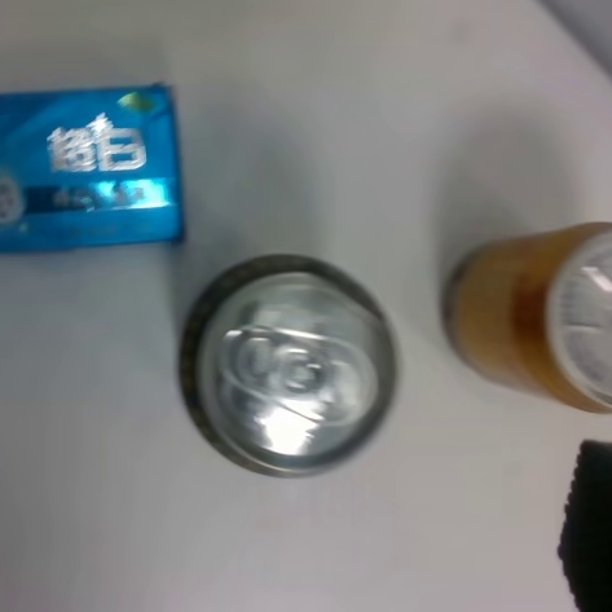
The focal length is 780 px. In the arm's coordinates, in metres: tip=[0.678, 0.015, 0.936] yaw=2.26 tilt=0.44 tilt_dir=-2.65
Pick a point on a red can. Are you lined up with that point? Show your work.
Red can: pixel (289, 366)
Going straight down, the gripper lands at: (234, 429)
Offset right in the picture ≈ 0.015 m
Offset up in the picture ≈ 0.018 m
Picture right, in the arm's axes = (cos(yaw), sin(yaw)) = (cos(2.26), sin(2.26)) = (-0.636, 0.772)
Picture up, in the arm's axes = (-sin(yaw), cos(yaw)) = (-0.772, -0.636)
Move = offset right * picture right + offset up * picture up = 0.015 * (-0.636, 0.772) + 0.018 * (-0.772, -0.636) = (-0.023, 0.000) m
Goal = tip + move = (0.678, 0.015) + (-0.023, 0.000) = (0.655, 0.015) m
Length of the move = sqrt((-0.023)^2 + 0.000^2) = 0.023 m
Lined up (within 0.02 m)? 0.023 >= 0.02, so no
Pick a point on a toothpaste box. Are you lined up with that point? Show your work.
Toothpaste box: pixel (9, 172)
Going straight down, the gripper lands at: (234, 429)
Offset right in the picture ≈ -0.072 m
Offset up in the picture ≈ 0.083 m
Picture right, in the arm's axes = (cos(yaw), sin(yaw)) = (cos(2.26), sin(2.26)) = (-0.636, 0.772)
Picture up, in the arm's axes = (-sin(yaw), cos(yaw)) = (-0.772, -0.636)
Move = offset right * picture right + offset up * picture up = -0.072 * (-0.636, 0.772) + 0.083 * (-0.772, -0.636) = (-0.018, -0.108) m
Goal = tip + move = (0.678, 0.015) + (-0.018, -0.108) = (0.660, -0.093) m
Length of the move = sqrt((-0.018)^2 + (-0.108)^2) = 0.109 m
Lined up (within 0.02 m)? 0.109 >= 0.02, so no
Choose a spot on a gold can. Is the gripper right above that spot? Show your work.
Gold can: pixel (564, 316)
Going straight down, the gripper lands at: (234, 429)
Offset right in the picture ≈ 0.100 m
Offset up in the picture ≈ 0.032 m
Picture right, in the arm's axes = (cos(yaw), sin(yaw)) = (cos(2.26), sin(2.26)) = (-0.636, 0.772)
Picture up, in the arm's axes = (-sin(yaw), cos(yaw)) = (-0.772, -0.636)
Move = offset right * picture right + offset up * picture up = 0.100 * (-0.636, 0.772) + 0.032 * (-0.772, -0.636) = (-0.088, 0.057) m
Goal = tip + move = (0.678, 0.015) + (-0.088, 0.057) = (0.590, 0.072) m
Length of the move = sqrt((-0.088)^2 + 0.057^2) = 0.105 m
Lined up (within 0.02 m)? 0.105 >= 0.02, so no
